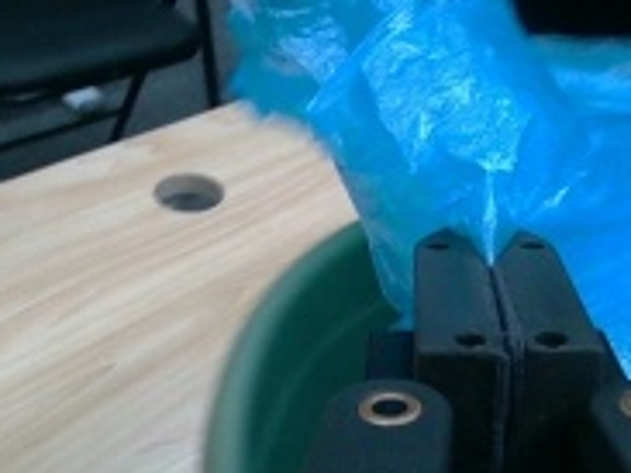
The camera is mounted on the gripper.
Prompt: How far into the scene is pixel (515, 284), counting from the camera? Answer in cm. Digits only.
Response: 9.3

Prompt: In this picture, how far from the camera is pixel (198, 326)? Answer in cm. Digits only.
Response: 46.3

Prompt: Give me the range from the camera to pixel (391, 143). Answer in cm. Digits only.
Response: 14.2

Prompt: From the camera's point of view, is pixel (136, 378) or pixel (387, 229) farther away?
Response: pixel (136, 378)

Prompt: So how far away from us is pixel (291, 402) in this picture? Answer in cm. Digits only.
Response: 20.6

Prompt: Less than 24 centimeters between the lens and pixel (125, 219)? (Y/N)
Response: N.

